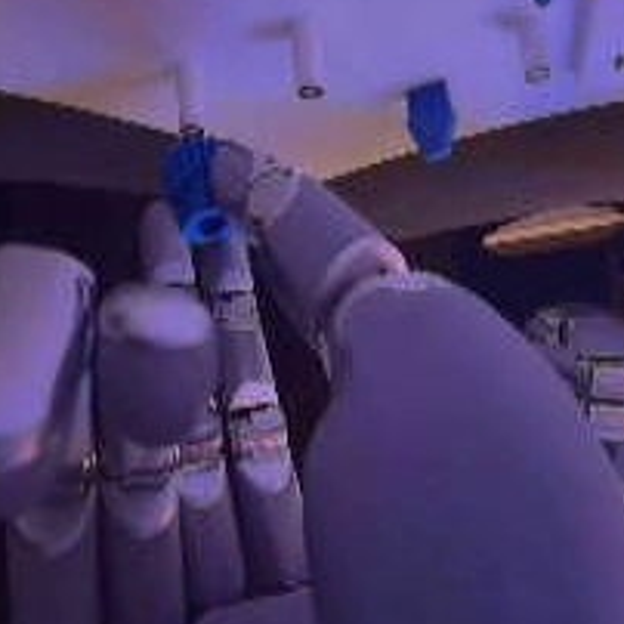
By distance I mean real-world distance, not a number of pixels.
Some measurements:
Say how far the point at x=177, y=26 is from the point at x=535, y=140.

About 9.0 in

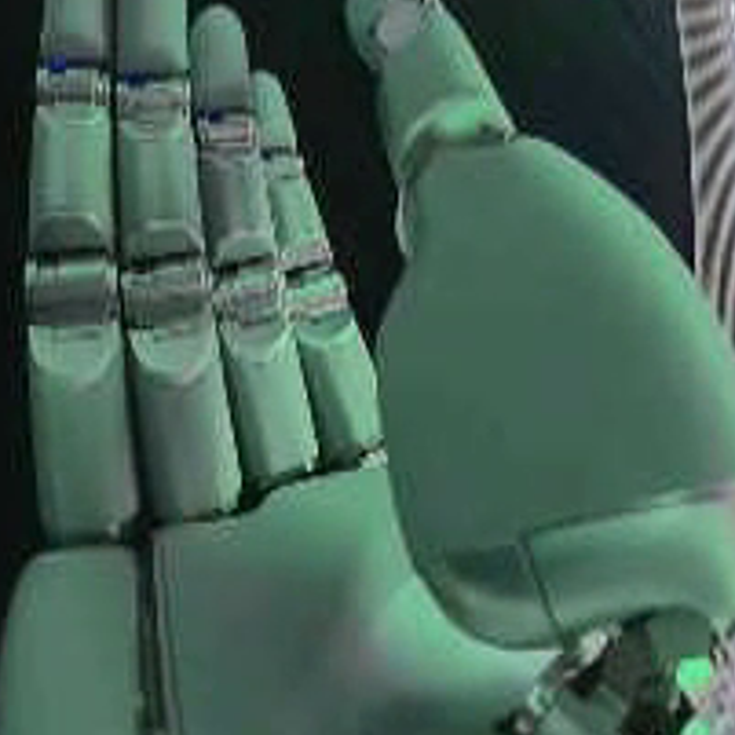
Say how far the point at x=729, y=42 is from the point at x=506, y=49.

About 38.9 in

